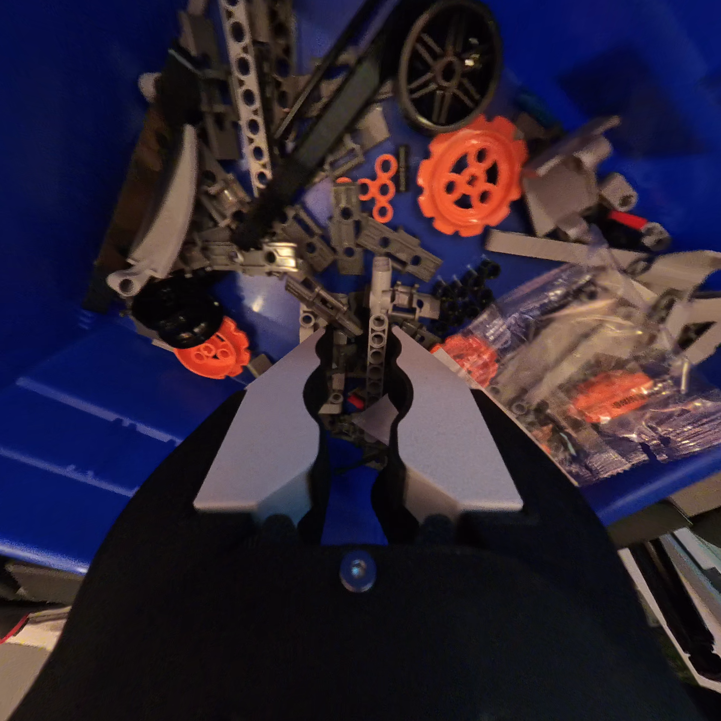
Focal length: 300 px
1. Give me the direct distance from the black spoked wheel seen at (448, 66) to the large orange gear seen at (470, 175).
A) 34 mm B) 21 mm
A)
2. Does the black spoked wheel seen at (448, 66) appear closer to the camera than the spot at pixel (519, 371) in this picture?
A) No B) Yes
B)
3. The grey beam assembly seen at (376, 347) — depth?
A) 66 mm B) 126 mm
B)
4. which is nearer, the large orange gear seen at (470, 175) or the spot at pixel (456, 396)
A) the spot at pixel (456, 396) B) the large orange gear seen at (470, 175)
A)
